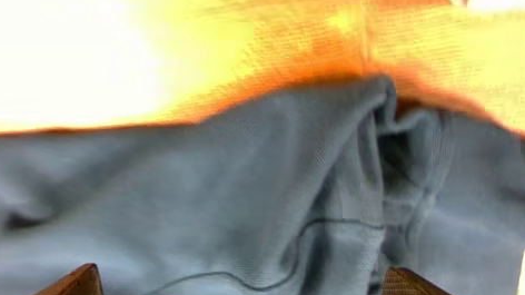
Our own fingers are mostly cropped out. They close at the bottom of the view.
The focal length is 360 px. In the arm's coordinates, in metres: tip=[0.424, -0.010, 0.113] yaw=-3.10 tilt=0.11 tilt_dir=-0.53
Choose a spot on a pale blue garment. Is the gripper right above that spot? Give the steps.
Pale blue garment: at (243, 216)
Where the gripper would land: (269, 148)
Offset right in the image ≈ -0.015 m
Offset up in the image ≈ -0.042 m
Image right, in the arm's axes = (cos(yaw), sin(yaw)) = (cos(-3.10), sin(-3.10)) = (-0.999, -0.042)
Image up, in the arm's axes = (-sin(yaw), cos(yaw)) = (0.042, -0.999)
Move = offset right · image right + offset up · image up = -0.015 · (-0.999, -0.042) + (-0.042) · (0.042, -0.999) = (0.013, 0.043) m
Goal = tip + move = (0.424, -0.010) + (0.013, 0.043) = (0.437, 0.033) m
Distance to move = √(0.013² + 0.043²) = 0.045 m
Lined up (within 0.02 m)? 0.045 ≥ 0.02, so no
